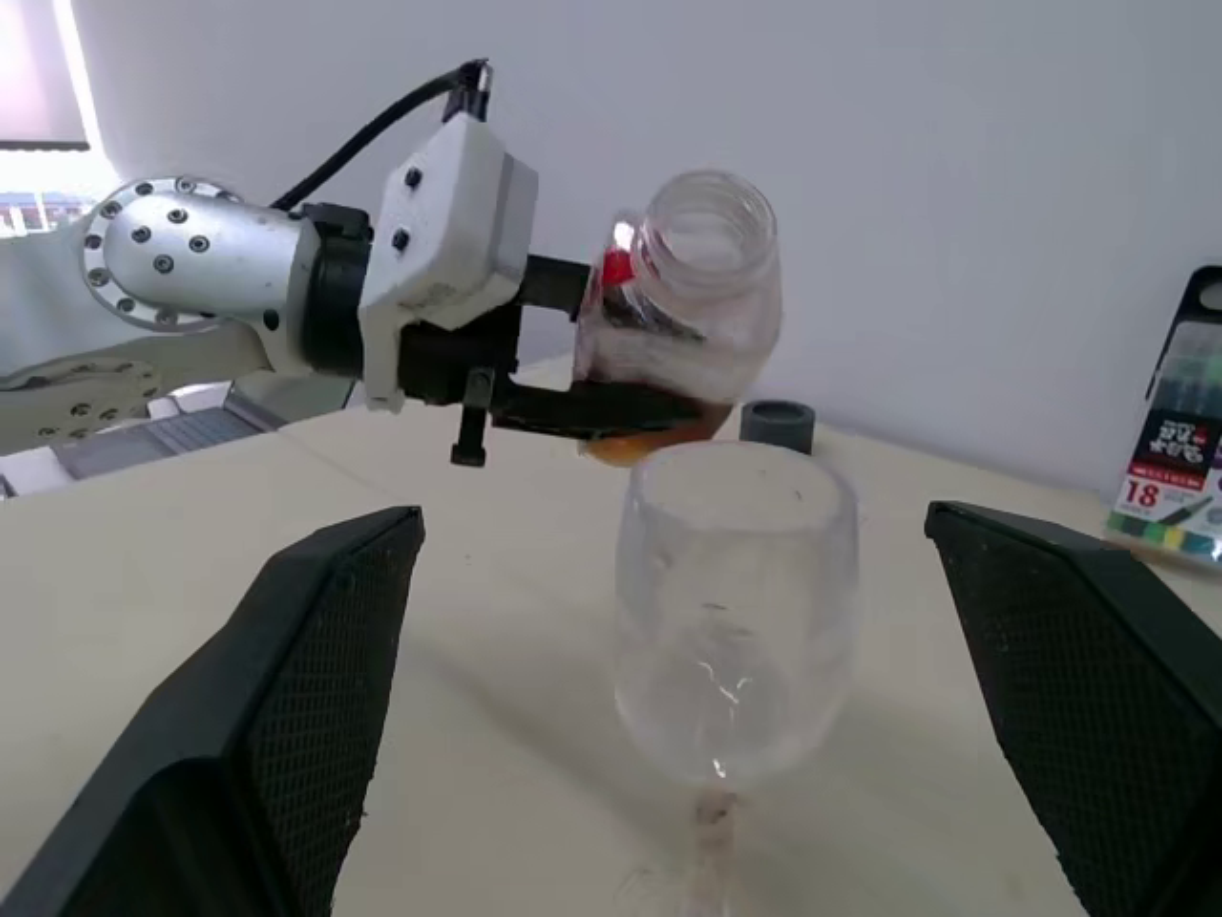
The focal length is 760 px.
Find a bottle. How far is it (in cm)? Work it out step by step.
Position in the image: (680, 306)
Opposite edges: (581, 310), (780, 328)
Size in pixels = √((780 - 581)² + (328 - 310)²) = 200 px
Physical size ≈ 6.0 cm
Depth = focal length · physical size / size in pixels = 760 · 6.0 / 200 = 22.8 cm
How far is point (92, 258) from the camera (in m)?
0.228
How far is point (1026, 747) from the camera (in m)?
0.081
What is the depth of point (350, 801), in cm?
7.5
